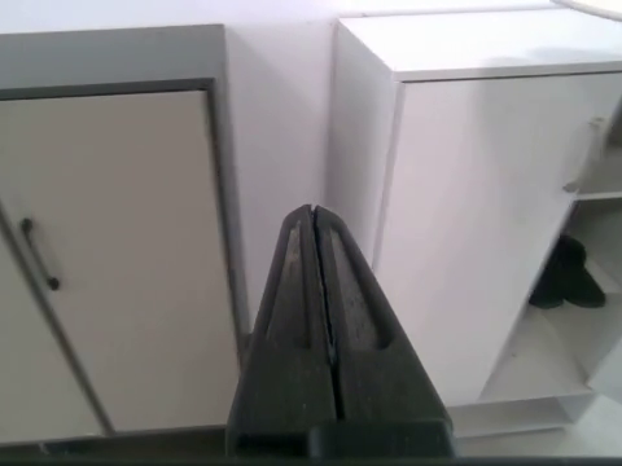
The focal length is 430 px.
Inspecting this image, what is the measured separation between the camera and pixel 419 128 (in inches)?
16.57

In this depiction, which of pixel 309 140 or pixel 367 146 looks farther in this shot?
pixel 309 140

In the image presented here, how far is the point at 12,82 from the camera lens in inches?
14.16

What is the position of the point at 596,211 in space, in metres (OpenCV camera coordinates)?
(0.484, -0.036, 0.754)

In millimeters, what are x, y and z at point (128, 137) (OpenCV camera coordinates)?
(-171, -89, 386)

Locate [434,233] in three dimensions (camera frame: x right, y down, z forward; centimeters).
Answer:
(14.2, 0.1, 50.2)

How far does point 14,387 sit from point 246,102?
1.751 ft

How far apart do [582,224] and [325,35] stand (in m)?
0.562

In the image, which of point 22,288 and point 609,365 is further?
point 609,365

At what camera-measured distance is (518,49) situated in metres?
0.449

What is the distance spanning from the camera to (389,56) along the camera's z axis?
0.428m

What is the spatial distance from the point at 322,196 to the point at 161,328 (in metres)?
0.360

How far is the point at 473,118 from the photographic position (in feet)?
1.388

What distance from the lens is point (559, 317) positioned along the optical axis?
0.849 m

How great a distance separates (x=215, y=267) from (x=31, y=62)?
28.8 centimetres

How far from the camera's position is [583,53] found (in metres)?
0.435

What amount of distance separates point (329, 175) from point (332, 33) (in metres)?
0.212

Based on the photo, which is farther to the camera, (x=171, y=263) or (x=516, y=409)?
(x=516, y=409)

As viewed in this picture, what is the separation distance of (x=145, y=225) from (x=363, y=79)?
0.948ft

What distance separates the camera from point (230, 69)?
1.994 feet

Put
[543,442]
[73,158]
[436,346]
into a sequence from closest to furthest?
1. [73,158]
2. [436,346]
3. [543,442]

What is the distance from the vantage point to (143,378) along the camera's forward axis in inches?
23.30

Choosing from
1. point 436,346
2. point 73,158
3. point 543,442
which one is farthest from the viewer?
point 543,442
